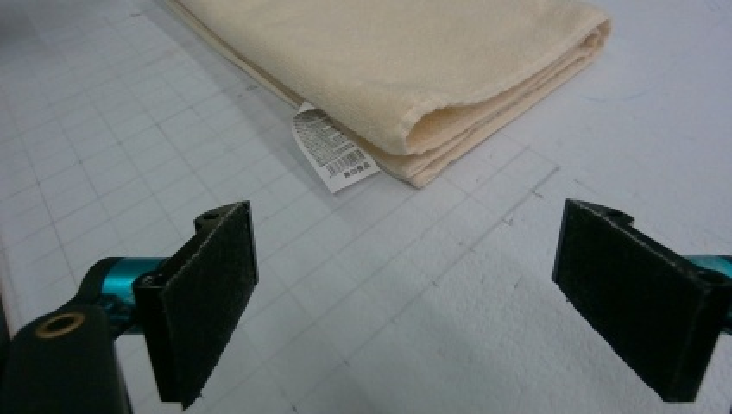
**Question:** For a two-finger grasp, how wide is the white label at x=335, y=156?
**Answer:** 2.5 centimetres

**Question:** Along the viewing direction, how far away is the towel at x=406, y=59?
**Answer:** 21.7 centimetres

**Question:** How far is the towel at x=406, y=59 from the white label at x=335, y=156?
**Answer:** 7.3 centimetres

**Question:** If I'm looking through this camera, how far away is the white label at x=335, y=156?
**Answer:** 19.8 centimetres

